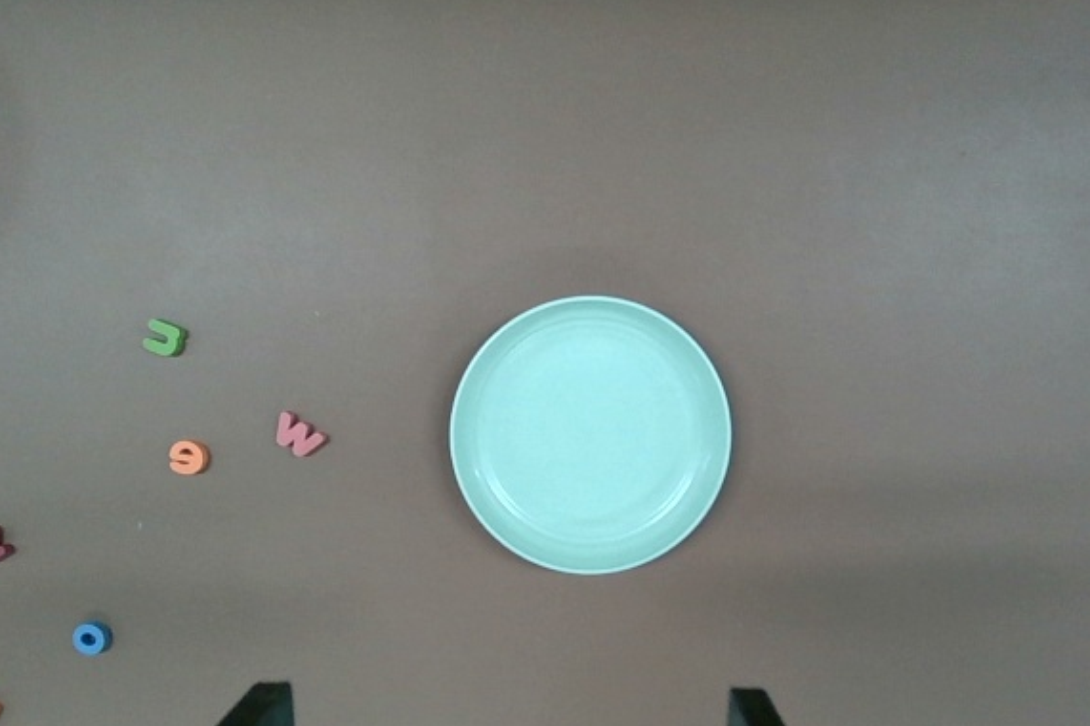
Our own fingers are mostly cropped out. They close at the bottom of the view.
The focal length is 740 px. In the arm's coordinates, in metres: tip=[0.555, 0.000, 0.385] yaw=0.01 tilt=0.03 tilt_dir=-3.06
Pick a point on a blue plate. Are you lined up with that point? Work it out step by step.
Blue plate: pixel (588, 413)
Where the gripper would land: (560, 454)
Gap right in the picture ≈ 0.021 m
Gap up in the picture ≈ 0.030 m
Picture right, in the arm's axes = (cos(yaw), sin(yaw)) = (cos(0.01), sin(0.01)) = (1.000, 0.010)
Picture up, in the arm's axes = (-sin(yaw), cos(yaw)) = (-0.010, 1.000)
Move = gap right × picture right + gap up × picture up = 0.021 × (1.000, 0.010) + 0.030 × (-0.010, 1.000) = (0.021, 0.030) m
Goal = tip + move = (0.555, 0.000) + (0.021, 0.030) = (0.576, 0.030) m
Length of the move = √(0.021² + 0.030²) = 0.037 m
Lined up (within 0.02 m)? 0.037 ≥ 0.02, so no
